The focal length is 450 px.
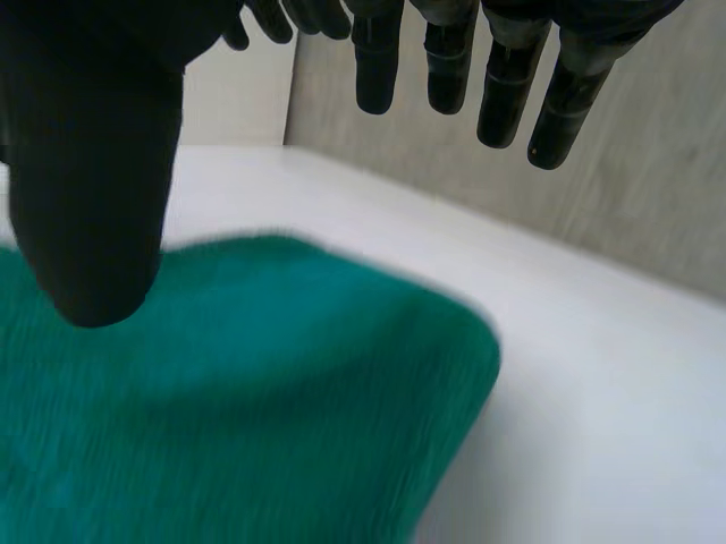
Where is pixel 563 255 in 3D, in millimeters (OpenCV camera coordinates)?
(258, -16, 564)

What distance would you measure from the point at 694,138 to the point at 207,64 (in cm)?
69.0

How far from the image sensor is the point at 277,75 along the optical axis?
0.832 m

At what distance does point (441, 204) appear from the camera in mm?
695

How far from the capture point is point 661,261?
0.534 m

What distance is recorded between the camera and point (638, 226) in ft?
1.784

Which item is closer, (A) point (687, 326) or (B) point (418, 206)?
(A) point (687, 326)

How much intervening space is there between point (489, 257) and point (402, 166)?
0.936 feet

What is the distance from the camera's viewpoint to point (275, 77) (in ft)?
2.723

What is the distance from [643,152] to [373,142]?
409mm

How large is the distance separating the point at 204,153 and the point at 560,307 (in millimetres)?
592

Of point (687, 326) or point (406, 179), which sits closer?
point (687, 326)

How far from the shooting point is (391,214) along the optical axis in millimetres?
623

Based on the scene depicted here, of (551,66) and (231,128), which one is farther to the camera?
(231,128)

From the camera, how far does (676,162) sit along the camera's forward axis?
50.7 centimetres

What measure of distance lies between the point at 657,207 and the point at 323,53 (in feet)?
1.963

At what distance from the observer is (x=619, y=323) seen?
0.423m

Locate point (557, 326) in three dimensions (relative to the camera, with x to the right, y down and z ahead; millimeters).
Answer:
(181, 54, 407)

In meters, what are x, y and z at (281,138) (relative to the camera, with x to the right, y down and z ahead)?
(-0.154, -0.259, 0.893)

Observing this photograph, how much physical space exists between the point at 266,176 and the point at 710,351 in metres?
0.587

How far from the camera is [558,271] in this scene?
1.703 feet
